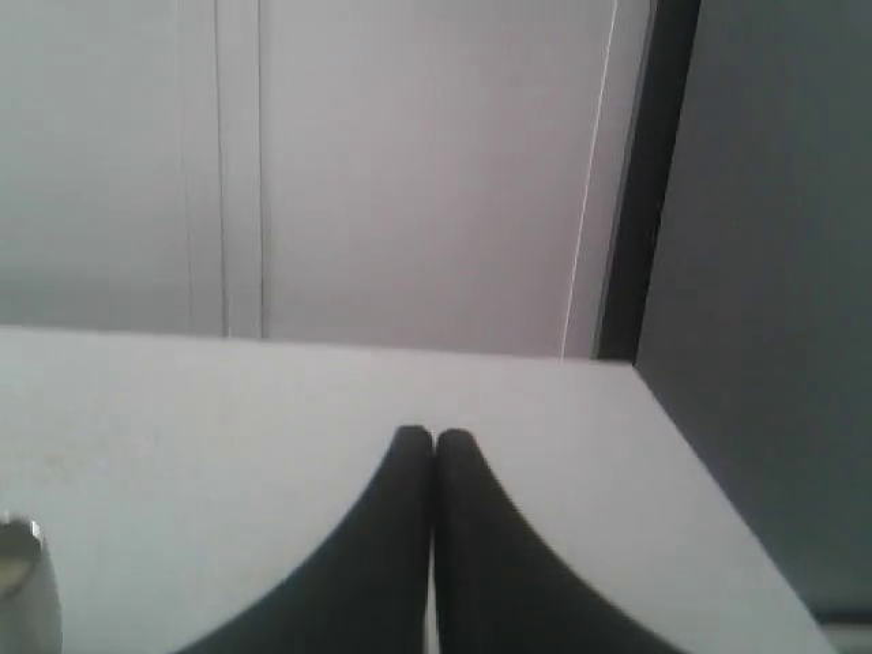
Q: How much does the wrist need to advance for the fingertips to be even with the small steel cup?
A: 159 mm
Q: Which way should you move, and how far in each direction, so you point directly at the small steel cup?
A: 196 mm left, then 172 mm down
